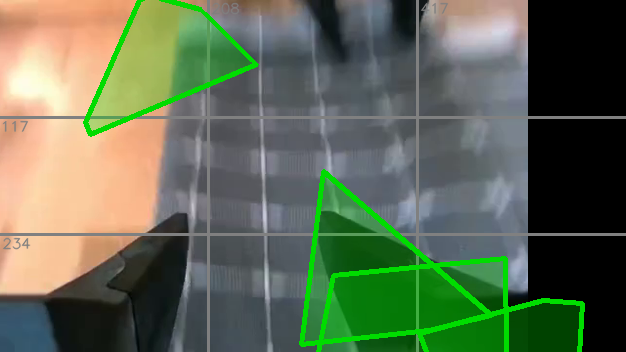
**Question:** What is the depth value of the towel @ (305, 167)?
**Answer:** Seen from the camera, the towel @ (305, 167) lies at a depth of 17.4 cm.

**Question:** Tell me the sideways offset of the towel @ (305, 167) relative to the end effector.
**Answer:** The lateral move that lines the hand up with the towel @ (305, 167) is 3.4 cm right.

